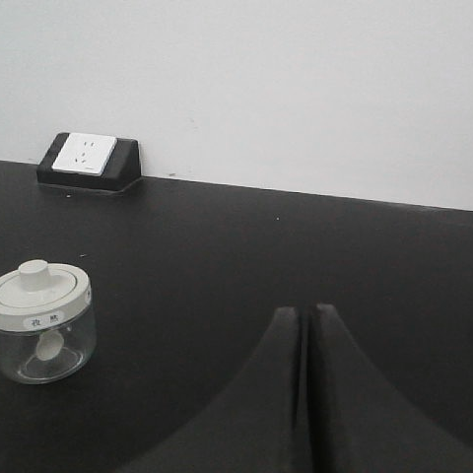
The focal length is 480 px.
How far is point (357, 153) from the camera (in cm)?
84.6
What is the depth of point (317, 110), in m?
0.821
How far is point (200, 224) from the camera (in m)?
0.733
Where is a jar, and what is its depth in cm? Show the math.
Position in the image: (41, 321)
Edges: (42, 260), (42, 383)
Apparent size = 383 − 260 = 123 px
Real size ≈ 10.5 cm
Depth = focal length × real size ÷ apparent size = 480 × 10.5 ÷ 123 = 41.0 cm
